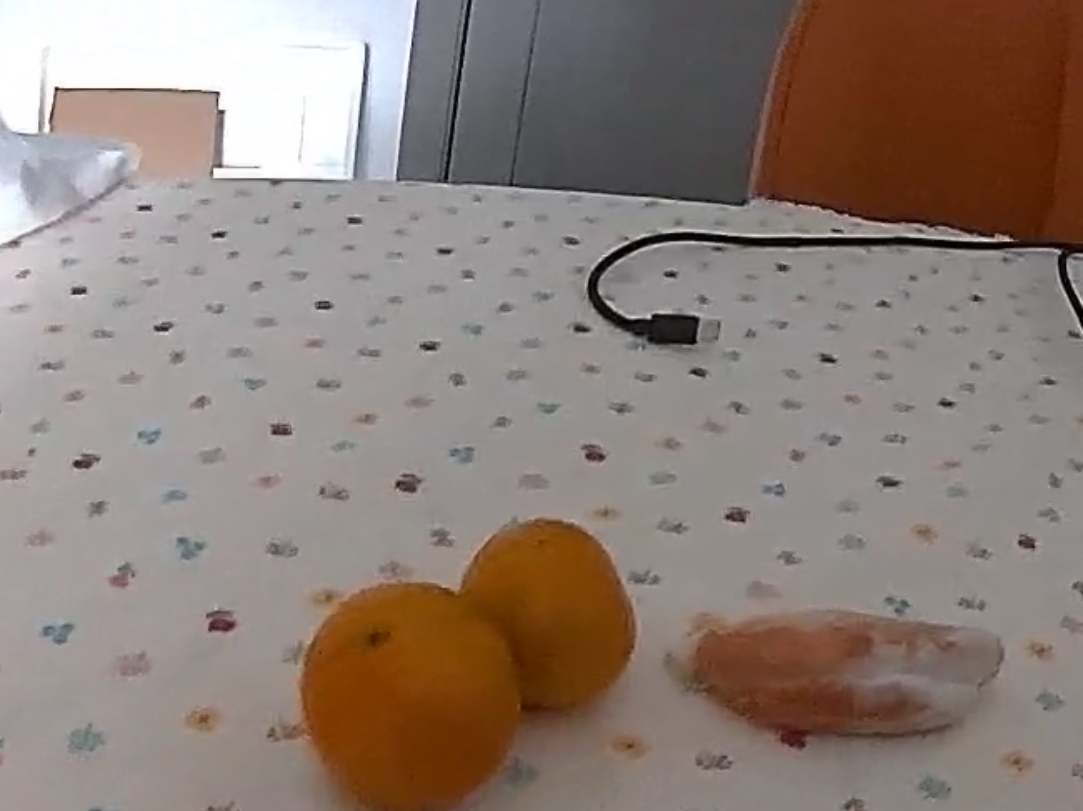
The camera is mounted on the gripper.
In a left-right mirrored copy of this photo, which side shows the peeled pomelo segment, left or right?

Left.

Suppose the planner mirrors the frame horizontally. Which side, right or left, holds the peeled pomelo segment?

Left.

